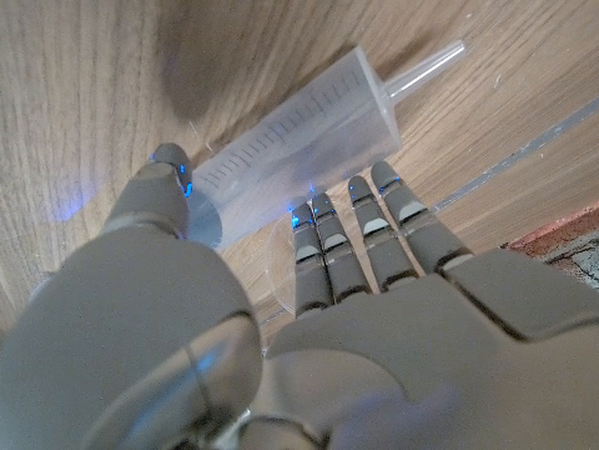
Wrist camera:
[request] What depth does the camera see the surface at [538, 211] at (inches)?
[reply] Roughly 14.3 inches
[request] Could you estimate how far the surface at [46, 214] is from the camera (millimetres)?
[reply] Roughly 202 millimetres
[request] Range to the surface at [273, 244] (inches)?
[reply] Roughly 11.8 inches
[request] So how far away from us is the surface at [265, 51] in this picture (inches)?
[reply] Roughly 5.2 inches
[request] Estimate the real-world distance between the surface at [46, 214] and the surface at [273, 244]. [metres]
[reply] Roughly 0.178 metres
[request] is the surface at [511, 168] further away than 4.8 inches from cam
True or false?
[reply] True
